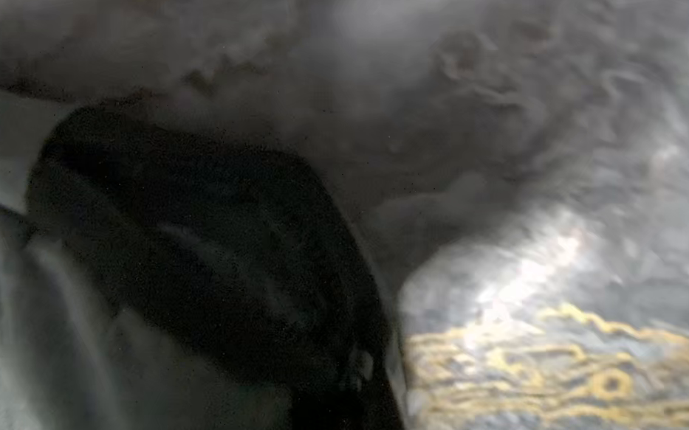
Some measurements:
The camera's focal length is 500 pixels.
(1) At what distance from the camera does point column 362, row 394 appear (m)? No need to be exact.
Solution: 0.09
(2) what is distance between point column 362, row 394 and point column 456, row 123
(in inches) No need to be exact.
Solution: 2
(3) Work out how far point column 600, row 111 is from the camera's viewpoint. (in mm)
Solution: 77
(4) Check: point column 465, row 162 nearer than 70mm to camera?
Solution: no
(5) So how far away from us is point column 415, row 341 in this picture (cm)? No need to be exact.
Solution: 11
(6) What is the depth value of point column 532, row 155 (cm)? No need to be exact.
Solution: 8
